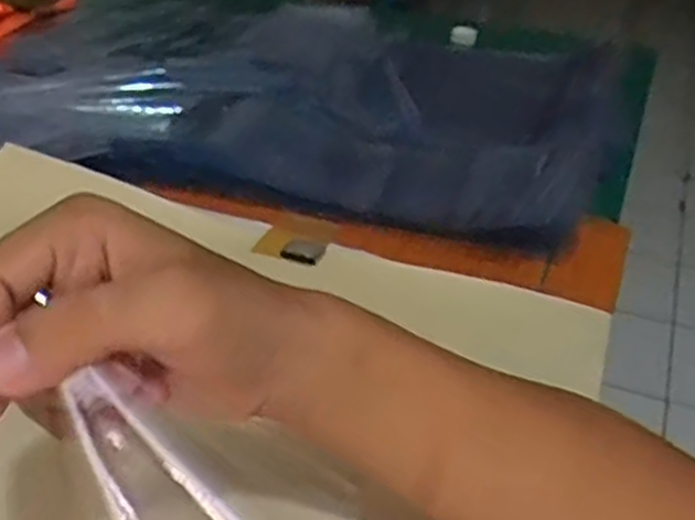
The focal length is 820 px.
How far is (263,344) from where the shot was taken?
25.8cm

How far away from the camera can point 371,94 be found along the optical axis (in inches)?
33.00

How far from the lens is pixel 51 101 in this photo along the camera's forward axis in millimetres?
712

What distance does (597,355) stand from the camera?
53.9cm

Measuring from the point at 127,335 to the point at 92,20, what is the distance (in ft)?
3.51

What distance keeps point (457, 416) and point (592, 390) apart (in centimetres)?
27.1

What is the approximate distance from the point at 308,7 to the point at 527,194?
45.4 cm

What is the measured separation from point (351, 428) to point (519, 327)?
27.3 centimetres

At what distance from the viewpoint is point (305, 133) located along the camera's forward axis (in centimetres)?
78.1

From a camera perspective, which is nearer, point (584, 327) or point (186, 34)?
point (584, 327)

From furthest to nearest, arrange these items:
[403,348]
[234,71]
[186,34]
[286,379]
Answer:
[186,34], [234,71], [403,348], [286,379]

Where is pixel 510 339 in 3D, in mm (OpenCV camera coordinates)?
(107, 53, 548)

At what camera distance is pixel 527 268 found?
0.60 metres

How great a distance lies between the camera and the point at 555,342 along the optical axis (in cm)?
54.1

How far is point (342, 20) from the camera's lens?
988 mm

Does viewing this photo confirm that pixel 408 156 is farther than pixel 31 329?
Yes

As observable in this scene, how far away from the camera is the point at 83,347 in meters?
0.22

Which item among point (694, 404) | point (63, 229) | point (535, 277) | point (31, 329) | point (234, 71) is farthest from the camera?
point (234, 71)

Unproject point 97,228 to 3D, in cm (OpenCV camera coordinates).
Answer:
(-7.8, -1.0, 25.0)

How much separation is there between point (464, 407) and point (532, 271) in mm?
315

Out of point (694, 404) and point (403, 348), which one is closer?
point (403, 348)

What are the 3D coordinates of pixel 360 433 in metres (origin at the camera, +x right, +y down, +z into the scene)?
(0.004, 0.063, 0.296)

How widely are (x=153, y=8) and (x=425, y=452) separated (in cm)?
100.2
